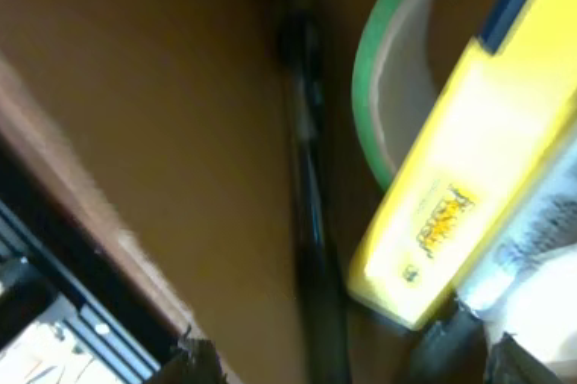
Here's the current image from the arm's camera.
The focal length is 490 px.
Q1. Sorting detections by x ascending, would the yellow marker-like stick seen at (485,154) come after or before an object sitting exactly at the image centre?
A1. after

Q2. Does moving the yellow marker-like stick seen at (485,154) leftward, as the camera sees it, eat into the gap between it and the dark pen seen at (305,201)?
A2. yes

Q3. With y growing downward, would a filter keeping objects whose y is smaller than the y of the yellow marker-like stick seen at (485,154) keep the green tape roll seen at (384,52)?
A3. yes

